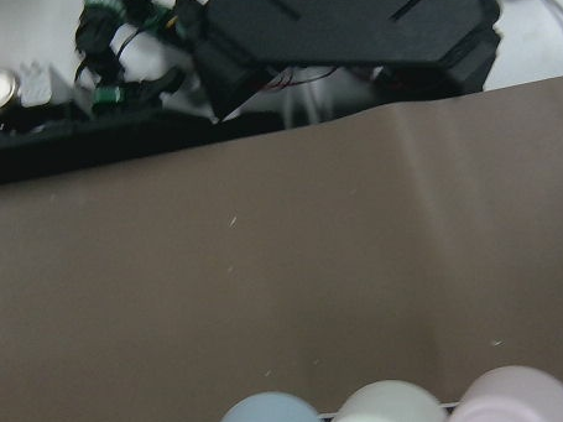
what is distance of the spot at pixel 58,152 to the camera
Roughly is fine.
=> 54 centimeters
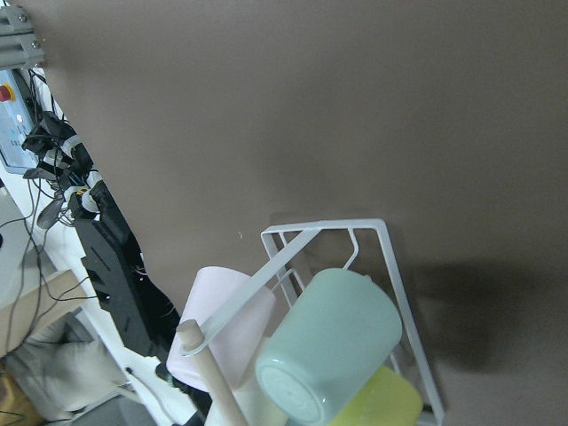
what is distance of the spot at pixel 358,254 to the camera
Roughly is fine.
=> 38 centimeters
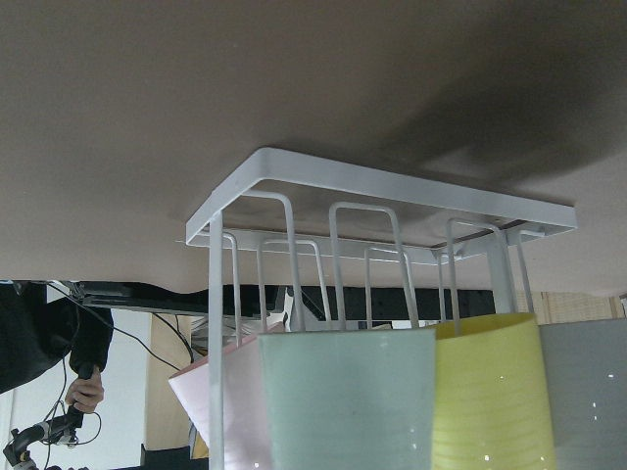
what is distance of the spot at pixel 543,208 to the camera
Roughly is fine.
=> 29 centimeters
